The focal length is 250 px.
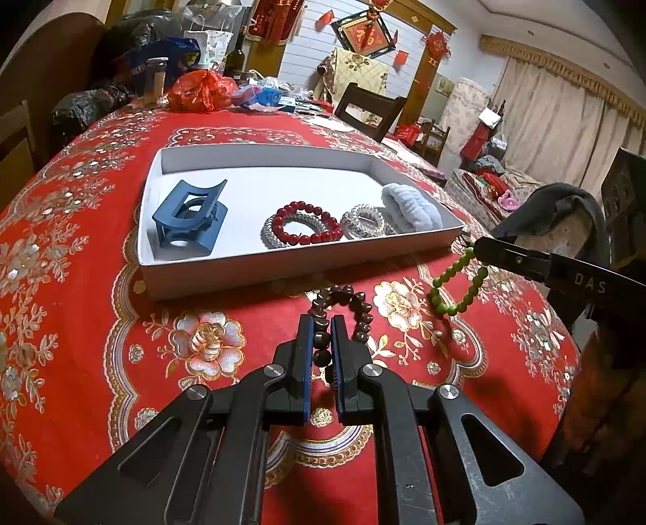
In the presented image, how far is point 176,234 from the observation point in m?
0.166

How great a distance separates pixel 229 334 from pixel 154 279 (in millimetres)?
58

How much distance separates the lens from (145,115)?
470 millimetres

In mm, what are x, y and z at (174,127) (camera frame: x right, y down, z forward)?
(-314, -300, 412)

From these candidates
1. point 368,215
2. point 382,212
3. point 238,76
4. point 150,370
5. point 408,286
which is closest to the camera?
point 150,370

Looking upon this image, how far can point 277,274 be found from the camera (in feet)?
0.578

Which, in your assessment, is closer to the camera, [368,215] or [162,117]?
[368,215]

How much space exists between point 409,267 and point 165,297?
0.217 m

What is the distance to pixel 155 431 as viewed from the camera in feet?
0.149

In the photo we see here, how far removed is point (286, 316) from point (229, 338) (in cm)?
4.1

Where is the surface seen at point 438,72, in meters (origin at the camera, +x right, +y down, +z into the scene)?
(1.715, -2.761, 2.465)

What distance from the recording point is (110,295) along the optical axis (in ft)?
0.424

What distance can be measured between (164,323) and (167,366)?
0.097 ft

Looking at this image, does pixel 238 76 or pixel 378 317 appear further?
pixel 238 76

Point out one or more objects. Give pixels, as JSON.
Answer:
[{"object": "glossy green bead bracelet", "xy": [458, 285]}]

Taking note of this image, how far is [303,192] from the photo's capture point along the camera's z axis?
0.291m

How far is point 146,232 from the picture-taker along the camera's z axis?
0.152 m

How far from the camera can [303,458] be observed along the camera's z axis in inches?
3.88
